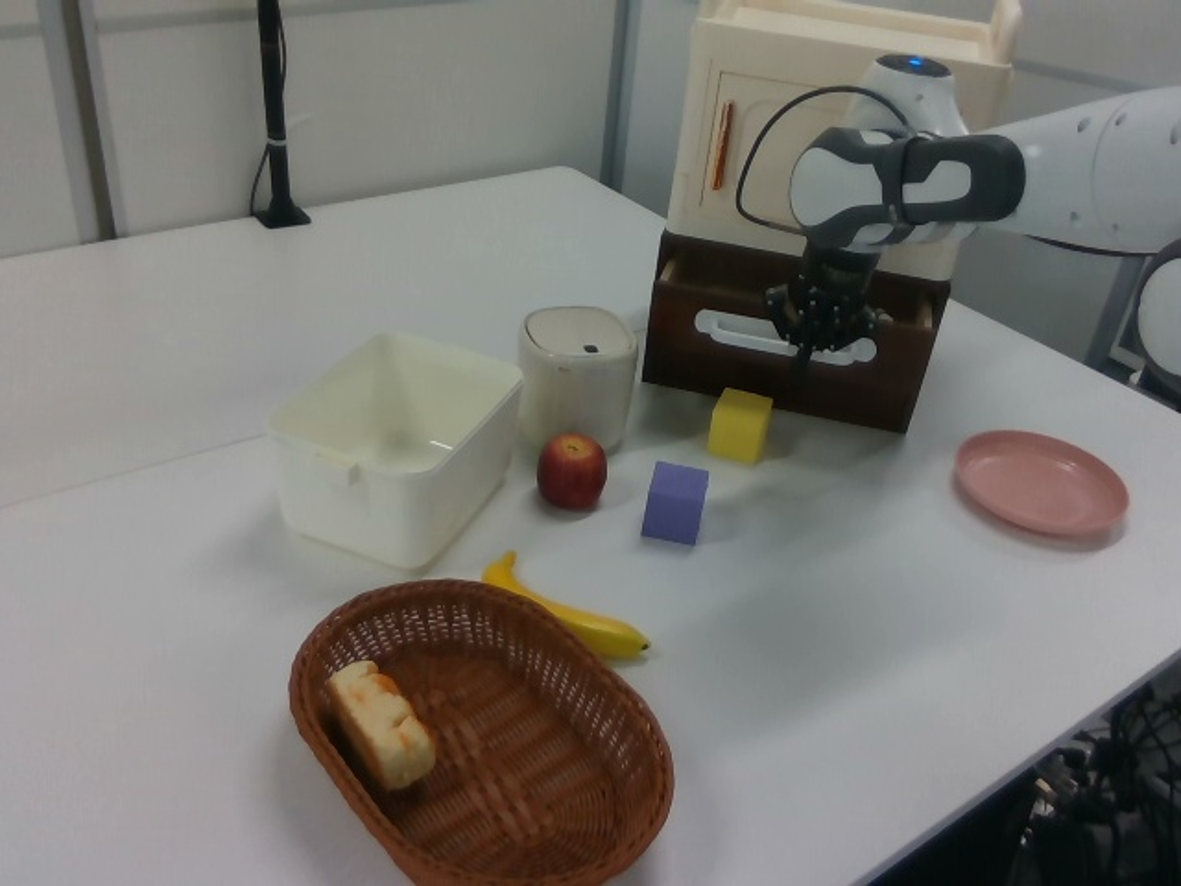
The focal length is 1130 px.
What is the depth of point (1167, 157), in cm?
69.9
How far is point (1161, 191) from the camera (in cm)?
70.6
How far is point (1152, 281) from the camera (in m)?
0.66
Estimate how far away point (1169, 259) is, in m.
0.65
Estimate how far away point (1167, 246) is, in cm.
73.8
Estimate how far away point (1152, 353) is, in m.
0.66
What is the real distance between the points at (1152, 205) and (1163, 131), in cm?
4.5
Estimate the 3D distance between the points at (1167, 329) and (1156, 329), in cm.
0.9
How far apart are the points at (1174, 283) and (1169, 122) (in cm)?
13.2
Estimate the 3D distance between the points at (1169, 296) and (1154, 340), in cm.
2.9
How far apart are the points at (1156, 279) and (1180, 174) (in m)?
0.09
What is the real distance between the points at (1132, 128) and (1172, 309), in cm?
15.8
